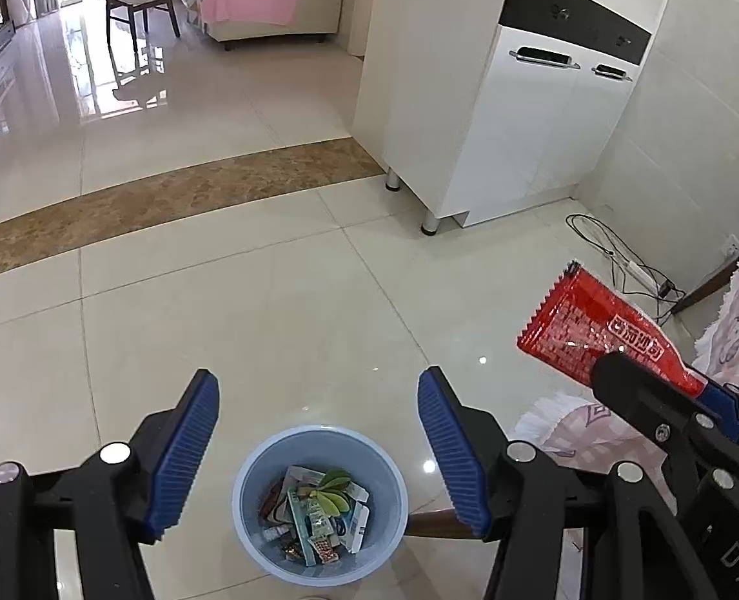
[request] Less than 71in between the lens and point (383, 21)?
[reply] Yes
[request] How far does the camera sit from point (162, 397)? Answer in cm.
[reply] 75.4cm
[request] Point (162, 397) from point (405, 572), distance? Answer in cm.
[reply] 62.5cm
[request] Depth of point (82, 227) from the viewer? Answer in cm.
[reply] 97.2cm
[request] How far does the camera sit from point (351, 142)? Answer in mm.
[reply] 1478mm
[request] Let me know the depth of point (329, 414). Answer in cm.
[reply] 82.5cm
